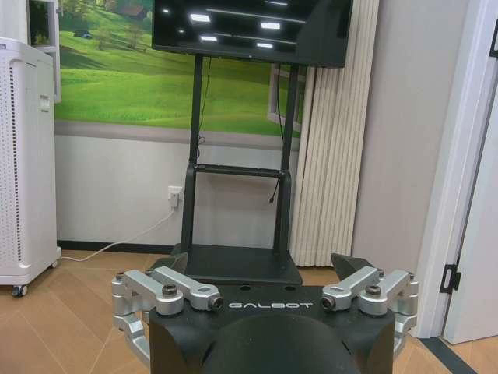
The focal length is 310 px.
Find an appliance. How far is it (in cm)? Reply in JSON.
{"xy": [28, 164], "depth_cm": 126.8}
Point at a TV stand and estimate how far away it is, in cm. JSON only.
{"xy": [237, 263], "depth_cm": 166.2}
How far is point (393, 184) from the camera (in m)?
1.503
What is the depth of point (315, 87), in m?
1.673
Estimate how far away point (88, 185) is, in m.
1.789
